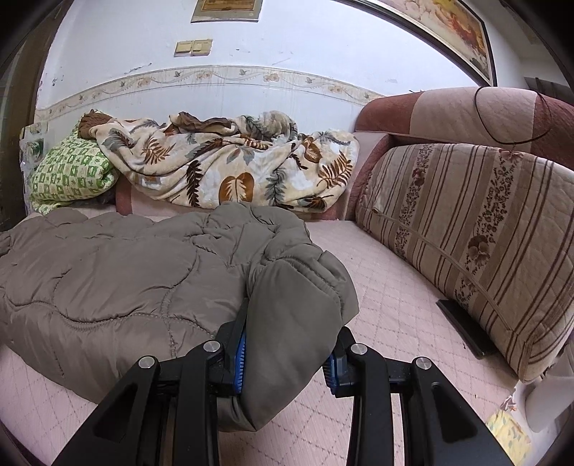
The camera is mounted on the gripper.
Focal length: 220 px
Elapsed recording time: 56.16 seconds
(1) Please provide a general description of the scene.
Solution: The photo shows an indoor sofa or bed area with a pale pink patterned surface, upholstered cushions and several soft furnishings. A rumpled grey quilted item lies in front of the black gripper, while other bedding rests against the back. Framed pictures and light switches are visible on the white wall behind.
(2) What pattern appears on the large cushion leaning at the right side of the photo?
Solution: The cushion has stripes along with bands of a dark leafy or floral design.
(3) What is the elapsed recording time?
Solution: 56.16 seconds
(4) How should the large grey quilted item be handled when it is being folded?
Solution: It should be gripped firmly by an edge and folded slowly, as it is soft, bulky and prone to bunching.
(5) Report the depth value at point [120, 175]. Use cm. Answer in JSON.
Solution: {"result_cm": 59}
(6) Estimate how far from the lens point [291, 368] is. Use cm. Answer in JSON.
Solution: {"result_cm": 8}
